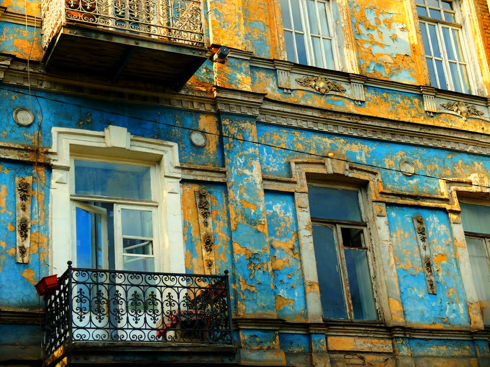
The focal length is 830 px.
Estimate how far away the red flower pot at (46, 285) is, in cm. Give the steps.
Edges: (35, 288), (58, 283)
True span ≈ 24.3 cm
Apparent span = √((58 − 35)² + (288 − 283)²) = 24 px
Distance = focal length × true span ÷ apparent span = 830 × 24.3 ÷ 24 = 840.4 cm
